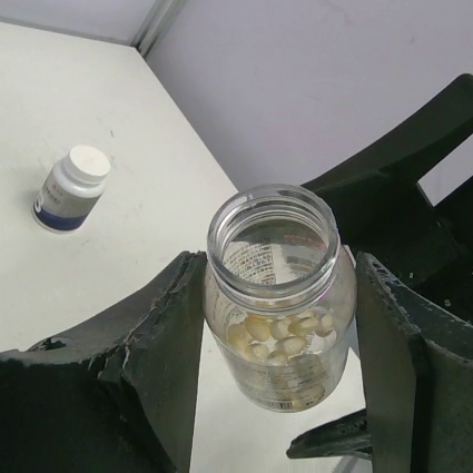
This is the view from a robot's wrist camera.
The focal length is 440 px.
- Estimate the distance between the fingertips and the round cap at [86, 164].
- approx. 0.318 metres
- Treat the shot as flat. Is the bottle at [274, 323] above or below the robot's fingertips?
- below
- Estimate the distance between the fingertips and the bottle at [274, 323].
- approx. 0.028 metres
